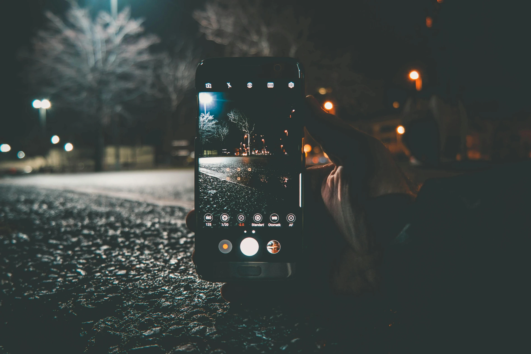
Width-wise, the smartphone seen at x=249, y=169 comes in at 7.2 centimetres.
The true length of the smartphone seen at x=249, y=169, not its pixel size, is 15.0 centimetres.
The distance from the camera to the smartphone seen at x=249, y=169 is 28.9 centimetres.
